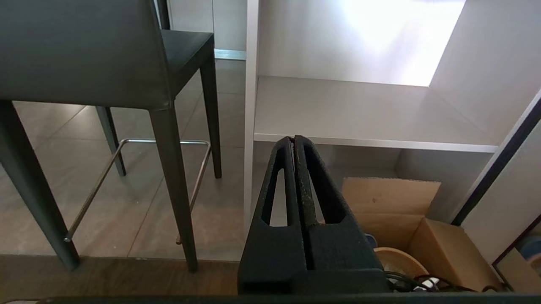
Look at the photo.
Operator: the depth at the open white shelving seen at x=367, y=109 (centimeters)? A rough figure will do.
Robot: It's about 70 centimeters away.
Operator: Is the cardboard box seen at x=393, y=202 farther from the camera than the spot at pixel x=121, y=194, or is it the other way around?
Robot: the spot at pixel x=121, y=194
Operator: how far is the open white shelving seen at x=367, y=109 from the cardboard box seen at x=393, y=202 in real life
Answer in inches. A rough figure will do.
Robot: About 10 inches apart.
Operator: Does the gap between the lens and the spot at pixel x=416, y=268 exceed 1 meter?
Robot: No
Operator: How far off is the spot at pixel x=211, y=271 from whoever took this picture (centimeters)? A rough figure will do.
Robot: Maybe 81 centimeters.
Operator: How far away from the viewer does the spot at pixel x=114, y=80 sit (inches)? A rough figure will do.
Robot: 18 inches, roughly.
